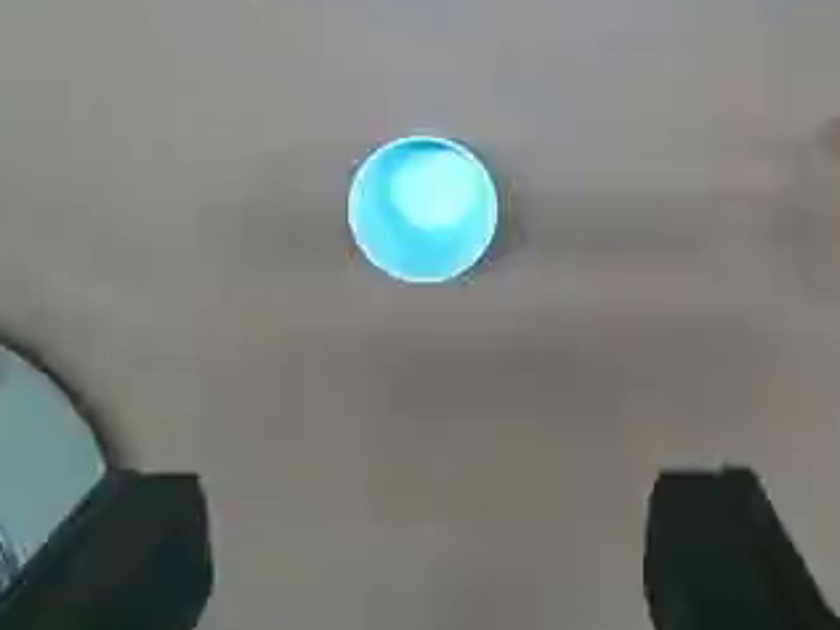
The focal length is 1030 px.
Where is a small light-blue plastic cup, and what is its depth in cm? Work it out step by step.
Pixel: (421, 198)
Opposite edges: (423, 136), (423, 283)
Span in the image = 283 - 136 = 147 px
True span: about 8.4 cm
Depth = focal length * true span / span in the image = 1030 * 8.4 / 147 = 58.9 cm
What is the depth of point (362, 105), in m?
0.604
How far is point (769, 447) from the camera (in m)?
0.635
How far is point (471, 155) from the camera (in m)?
0.606
